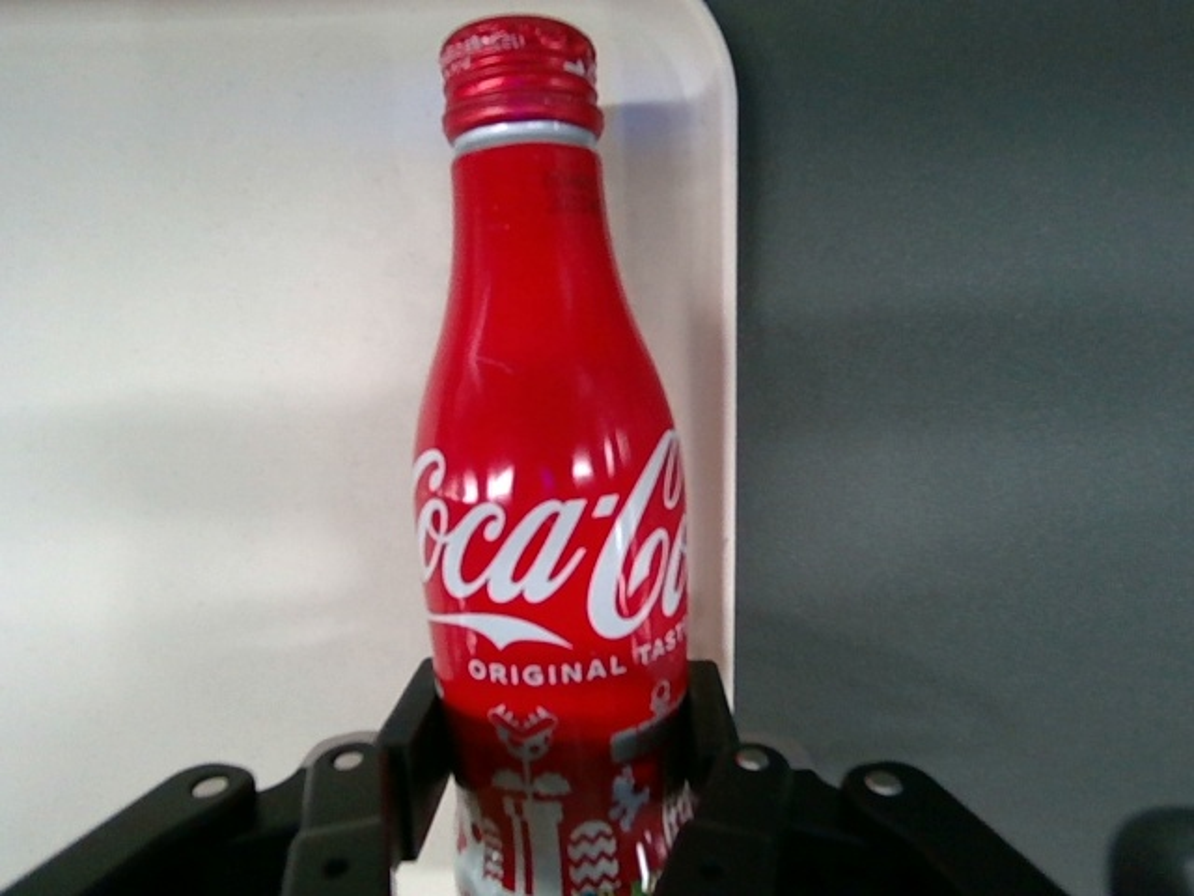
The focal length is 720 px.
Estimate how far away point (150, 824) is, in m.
0.093
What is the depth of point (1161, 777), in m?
0.196
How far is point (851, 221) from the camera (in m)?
0.171
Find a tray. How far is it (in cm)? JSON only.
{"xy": [226, 223], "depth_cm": 17.3}
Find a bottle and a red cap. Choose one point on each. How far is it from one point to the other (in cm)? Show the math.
Bottle: at (549, 475), depth: about 11.2 cm
Red cap: at (512, 66), depth: about 11.4 cm
Offset across the image: about 6.5 cm
Depth offset = 11.4 - 11.2 = 0.2 cm
Distance = sqrt(offset across the image^2 + depth offset^2) = sqrt(6.5^2 + 0.2^2) = 6.5 cm
